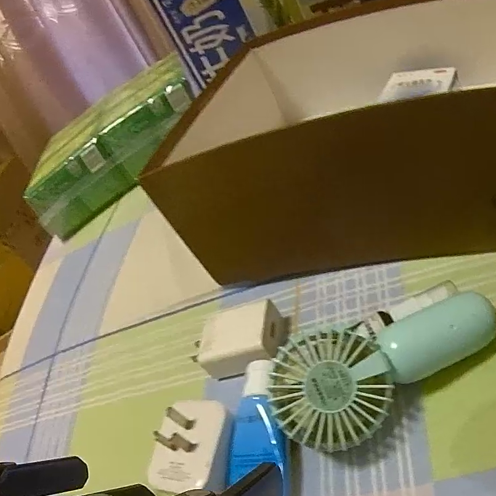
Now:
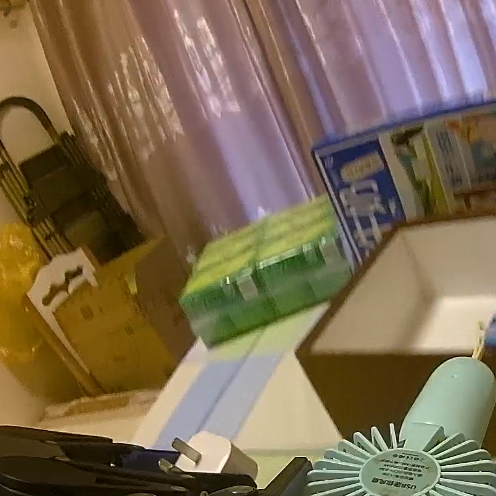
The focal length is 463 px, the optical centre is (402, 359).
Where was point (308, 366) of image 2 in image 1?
[158, 188]
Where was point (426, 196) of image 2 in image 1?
[278, 14]
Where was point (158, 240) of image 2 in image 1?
[6, 163]
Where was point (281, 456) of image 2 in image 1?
[154, 324]
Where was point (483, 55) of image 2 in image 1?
out of view
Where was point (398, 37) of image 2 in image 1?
out of view
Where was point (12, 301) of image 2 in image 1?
out of view
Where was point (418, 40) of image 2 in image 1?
out of view
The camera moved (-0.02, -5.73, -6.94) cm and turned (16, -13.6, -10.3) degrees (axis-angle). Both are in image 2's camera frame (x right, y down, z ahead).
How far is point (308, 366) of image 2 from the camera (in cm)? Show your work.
Match in image 1: (158, 188)
Lens distortion: too large to triangulate
Depth by eye ~ 37.7 cm
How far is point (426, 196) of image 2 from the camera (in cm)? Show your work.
Match in image 1: (278, 14)
Lens distortion: too large to triangulate
Depth by eye ~ 56.7 cm
